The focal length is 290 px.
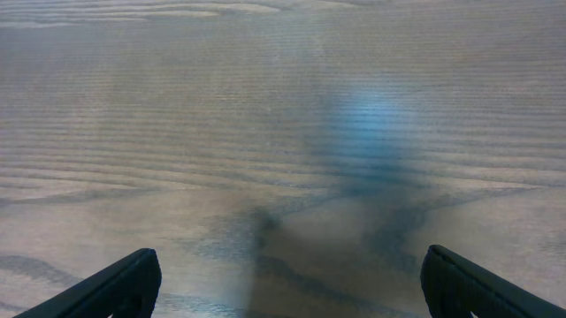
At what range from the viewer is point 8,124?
9.71 inches

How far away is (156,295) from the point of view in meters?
0.097

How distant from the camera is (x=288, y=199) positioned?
0.626 ft

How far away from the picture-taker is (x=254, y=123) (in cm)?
21.9

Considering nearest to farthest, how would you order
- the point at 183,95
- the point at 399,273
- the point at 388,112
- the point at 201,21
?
the point at 399,273
the point at 388,112
the point at 183,95
the point at 201,21

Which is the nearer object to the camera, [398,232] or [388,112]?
[398,232]

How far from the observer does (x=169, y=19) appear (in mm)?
284

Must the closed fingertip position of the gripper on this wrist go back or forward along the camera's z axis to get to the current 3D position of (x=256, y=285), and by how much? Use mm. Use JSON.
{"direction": "forward", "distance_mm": 75}

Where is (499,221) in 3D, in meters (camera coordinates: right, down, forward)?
(0.129, 0.037, 0.171)

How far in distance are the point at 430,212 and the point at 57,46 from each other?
1.204ft

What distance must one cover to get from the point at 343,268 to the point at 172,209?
119mm

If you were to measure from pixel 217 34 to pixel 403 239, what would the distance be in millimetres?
233

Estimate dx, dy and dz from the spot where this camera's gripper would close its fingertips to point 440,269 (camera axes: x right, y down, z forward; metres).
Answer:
(0.042, -0.005, -0.020)

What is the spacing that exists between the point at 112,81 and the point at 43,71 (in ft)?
0.257

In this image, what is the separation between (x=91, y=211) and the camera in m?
0.202

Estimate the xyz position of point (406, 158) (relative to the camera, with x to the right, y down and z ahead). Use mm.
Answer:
(83, -1, 195)

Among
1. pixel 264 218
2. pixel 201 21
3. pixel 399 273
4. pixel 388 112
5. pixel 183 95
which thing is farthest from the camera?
pixel 201 21

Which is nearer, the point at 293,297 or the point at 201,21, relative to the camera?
the point at 293,297

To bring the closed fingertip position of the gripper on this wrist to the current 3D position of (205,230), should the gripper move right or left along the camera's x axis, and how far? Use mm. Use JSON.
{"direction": "left", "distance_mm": 51}

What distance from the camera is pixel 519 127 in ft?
0.642

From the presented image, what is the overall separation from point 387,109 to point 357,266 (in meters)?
0.115

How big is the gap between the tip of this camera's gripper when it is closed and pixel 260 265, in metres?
0.086

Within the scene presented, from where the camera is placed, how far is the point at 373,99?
0.715ft

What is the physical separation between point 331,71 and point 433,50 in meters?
0.085

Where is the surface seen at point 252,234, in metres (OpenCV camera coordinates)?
(-0.021, 0.048, 0.183)

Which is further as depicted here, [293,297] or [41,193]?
[41,193]

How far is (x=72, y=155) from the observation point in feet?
0.737
